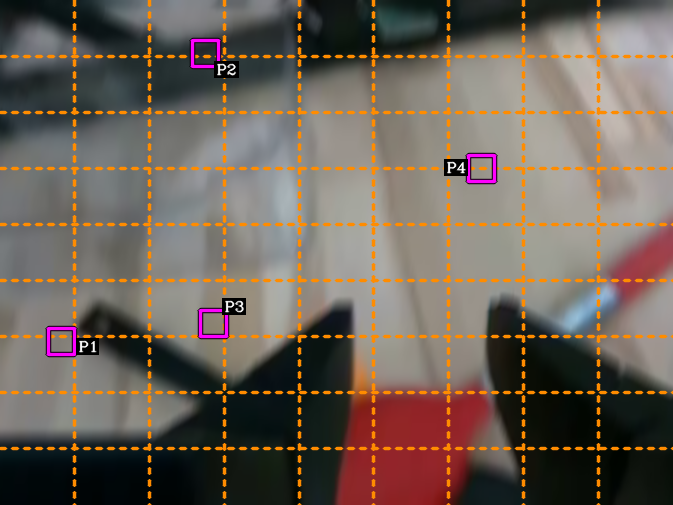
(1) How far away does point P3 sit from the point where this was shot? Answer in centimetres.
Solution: 35.4 cm
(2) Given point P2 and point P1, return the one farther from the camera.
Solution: Point P2
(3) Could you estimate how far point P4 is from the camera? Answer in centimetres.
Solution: 38.1 cm
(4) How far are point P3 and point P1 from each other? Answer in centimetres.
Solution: 10.7 cm
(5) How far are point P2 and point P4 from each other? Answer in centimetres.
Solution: 27.6 cm
